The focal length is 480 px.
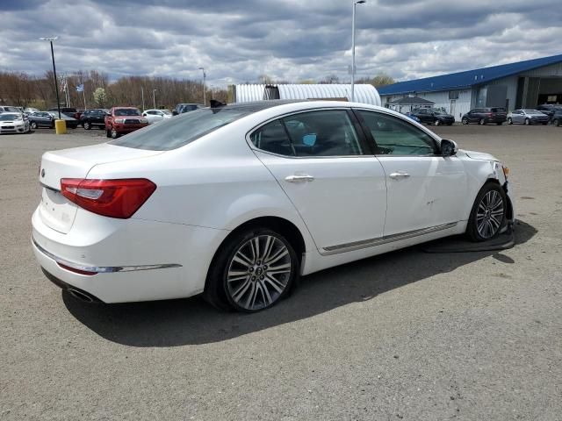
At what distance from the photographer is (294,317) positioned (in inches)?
143

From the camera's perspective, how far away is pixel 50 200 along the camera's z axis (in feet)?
11.4

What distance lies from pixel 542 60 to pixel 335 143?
63.3 meters

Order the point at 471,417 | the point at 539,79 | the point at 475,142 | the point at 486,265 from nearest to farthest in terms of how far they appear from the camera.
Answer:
the point at 471,417 < the point at 486,265 < the point at 475,142 < the point at 539,79

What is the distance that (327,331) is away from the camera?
3408 mm

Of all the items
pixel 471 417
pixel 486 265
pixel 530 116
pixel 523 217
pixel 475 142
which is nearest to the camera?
pixel 471 417

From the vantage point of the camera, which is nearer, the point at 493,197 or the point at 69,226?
the point at 69,226

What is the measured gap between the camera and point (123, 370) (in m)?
2.93

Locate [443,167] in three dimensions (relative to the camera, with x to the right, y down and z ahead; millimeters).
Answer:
(1636, -437, 4773)

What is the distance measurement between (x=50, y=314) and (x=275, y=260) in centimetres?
179

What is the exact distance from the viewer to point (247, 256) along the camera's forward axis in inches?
142

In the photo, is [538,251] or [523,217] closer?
[538,251]

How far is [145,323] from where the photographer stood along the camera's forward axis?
11.7 ft

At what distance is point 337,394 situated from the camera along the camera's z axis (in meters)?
2.68

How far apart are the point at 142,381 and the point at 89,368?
0.39 meters

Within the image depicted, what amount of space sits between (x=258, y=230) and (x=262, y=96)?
29.2 m

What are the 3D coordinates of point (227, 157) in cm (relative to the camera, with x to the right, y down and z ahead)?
(-39, -39, 346)

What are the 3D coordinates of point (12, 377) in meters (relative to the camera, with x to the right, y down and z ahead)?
(-1.61, 1.00, 2.85)

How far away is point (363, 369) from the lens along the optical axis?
2920 millimetres

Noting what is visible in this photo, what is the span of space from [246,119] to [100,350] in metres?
1.96

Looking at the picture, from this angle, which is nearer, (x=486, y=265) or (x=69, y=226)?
(x=69, y=226)

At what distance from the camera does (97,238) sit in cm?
302

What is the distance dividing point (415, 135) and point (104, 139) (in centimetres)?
2530
